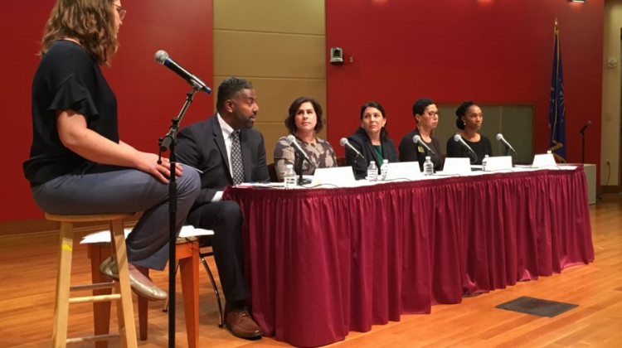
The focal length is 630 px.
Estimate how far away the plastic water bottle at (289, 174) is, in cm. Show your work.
Edge pixels: (289, 164), (290, 188)
Actual size across the line of sight ≈ 11.0 cm
Size in pixels = √((290 - 289)² + (188 - 164)²) = 24 px
Depth = focal length · actual size / size in pixels = 630 · 11.0 / 24 = 288.8 cm
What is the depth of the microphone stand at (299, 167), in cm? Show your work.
Edge pixels: (298, 150), (298, 184)
Actual size across the line of sight ≈ 20.0 cm
Size in pixels = 184 - 150 = 34 px
Depth = focal length · actual size / size in pixels = 630 · 20.0 / 34 = 370.6 cm
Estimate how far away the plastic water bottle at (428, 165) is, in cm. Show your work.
Edge pixels: (427, 155), (429, 175)
Actual size across the line of sight ≈ 11.4 cm
Size in pixels = √((429 - 427)² + (175 - 155)²) = 20 px
Depth = focal length · actual size / size in pixels = 630 · 11.4 / 20 = 359.1 cm
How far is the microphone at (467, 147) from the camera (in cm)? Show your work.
Edge pixels: (454, 134), (477, 160)
Actual size across the line of sight ≈ 23.9 cm
Size in pixels = √((477 - 454)² + (160 - 134)²) = 35 px
Depth = focal length · actual size / size in pixels = 630 · 23.9 / 35 = 430.2 cm
